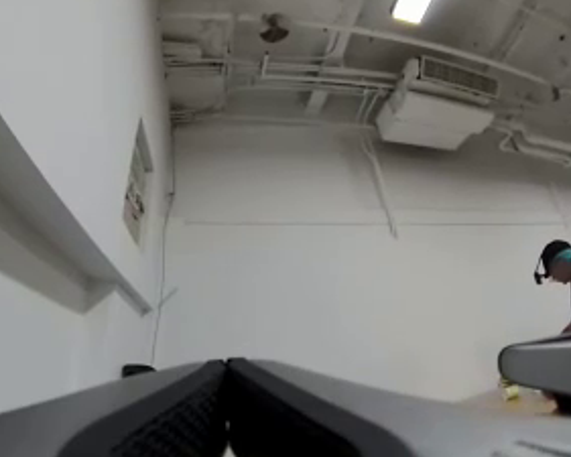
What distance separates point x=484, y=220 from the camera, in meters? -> Maybe 2.729 m.
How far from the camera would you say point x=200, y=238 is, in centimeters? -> Point x=200, y=238 sits about 199.7 cm away.
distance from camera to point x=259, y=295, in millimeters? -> Maybe 1935 mm.
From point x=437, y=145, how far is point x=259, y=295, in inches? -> My estimate is 82.7 in.
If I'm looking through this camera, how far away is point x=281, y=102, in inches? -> Close to 101.5 in.
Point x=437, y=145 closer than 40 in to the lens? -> No
